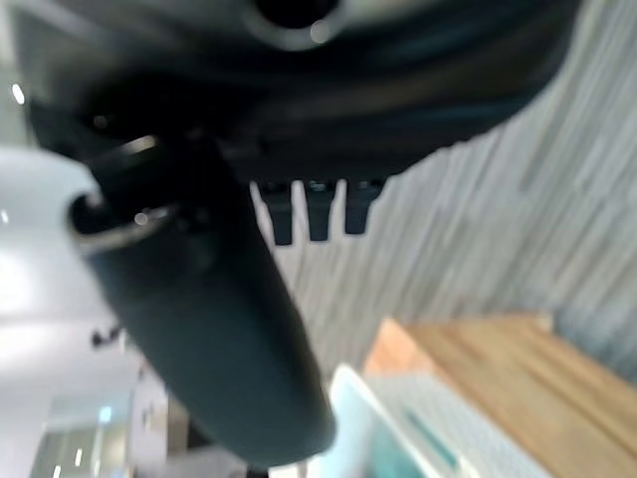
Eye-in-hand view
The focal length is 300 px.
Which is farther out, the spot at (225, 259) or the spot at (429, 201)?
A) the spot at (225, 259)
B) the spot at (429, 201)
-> B
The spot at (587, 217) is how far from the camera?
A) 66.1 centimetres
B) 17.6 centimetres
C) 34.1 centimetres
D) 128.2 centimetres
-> A
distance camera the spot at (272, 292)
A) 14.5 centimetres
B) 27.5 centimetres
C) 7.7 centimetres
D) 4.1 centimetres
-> C
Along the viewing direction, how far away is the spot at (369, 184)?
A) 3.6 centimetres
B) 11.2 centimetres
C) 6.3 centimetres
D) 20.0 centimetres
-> B
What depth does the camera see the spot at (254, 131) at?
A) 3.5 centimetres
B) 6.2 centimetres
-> B
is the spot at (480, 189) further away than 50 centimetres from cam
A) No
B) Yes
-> B
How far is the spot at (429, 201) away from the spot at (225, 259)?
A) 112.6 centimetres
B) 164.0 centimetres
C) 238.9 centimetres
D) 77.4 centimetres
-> A
